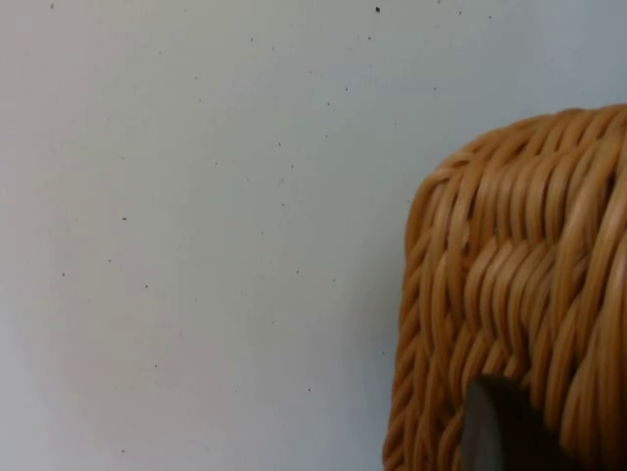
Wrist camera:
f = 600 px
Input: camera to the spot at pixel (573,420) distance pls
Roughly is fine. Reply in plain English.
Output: Close to 101 millimeters.
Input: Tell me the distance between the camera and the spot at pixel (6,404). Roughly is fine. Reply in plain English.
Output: 197 millimeters.
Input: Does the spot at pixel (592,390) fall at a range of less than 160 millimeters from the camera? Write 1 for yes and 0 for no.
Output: 1
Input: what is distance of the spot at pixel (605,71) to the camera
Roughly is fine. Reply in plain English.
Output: I'd say 451 millimeters.
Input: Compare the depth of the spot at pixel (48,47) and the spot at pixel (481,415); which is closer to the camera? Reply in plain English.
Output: It's the spot at pixel (481,415).
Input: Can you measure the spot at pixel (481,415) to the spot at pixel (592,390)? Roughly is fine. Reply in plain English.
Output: That's roughly 18 millimeters.
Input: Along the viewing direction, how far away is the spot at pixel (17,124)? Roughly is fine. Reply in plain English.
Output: 190 millimeters.
